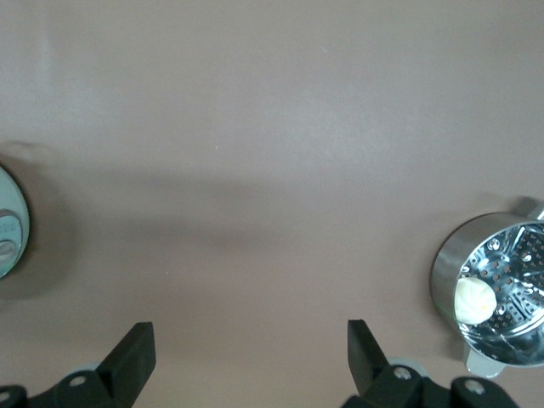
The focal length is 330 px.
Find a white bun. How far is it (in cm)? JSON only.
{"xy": [473, 299], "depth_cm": 54.0}
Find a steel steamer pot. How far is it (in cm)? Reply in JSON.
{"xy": [496, 294], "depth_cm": 58.1}
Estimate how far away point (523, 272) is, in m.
0.573
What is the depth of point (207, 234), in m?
0.573
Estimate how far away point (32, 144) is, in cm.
55.5
